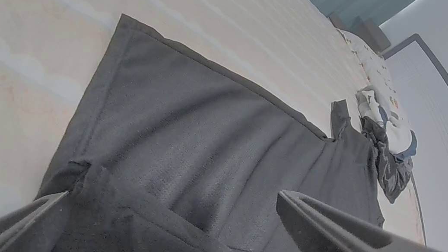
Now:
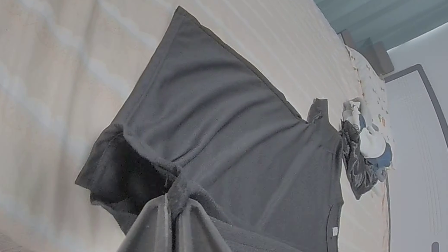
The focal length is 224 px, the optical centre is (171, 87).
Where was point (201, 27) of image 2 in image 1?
[167, 43]
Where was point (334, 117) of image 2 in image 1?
[354, 118]
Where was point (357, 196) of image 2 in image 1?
[392, 201]
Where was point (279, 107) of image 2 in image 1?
[301, 134]
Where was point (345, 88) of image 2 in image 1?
[352, 77]
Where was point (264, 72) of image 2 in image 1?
[271, 89]
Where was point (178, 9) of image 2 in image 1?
[123, 20]
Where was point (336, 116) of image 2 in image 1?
[355, 115]
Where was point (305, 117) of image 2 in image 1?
[330, 133]
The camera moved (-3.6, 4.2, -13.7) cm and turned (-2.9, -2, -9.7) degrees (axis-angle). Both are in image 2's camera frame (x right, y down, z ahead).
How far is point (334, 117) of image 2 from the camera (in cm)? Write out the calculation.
Same point in image 1: (354, 118)
Lens distortion: too large to triangulate
Depth by eye ≈ 62.8 cm
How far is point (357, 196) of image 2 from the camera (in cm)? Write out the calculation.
Same point in image 1: (392, 201)
Lens distortion: too large to triangulate
Depth by eye ≈ 56.4 cm
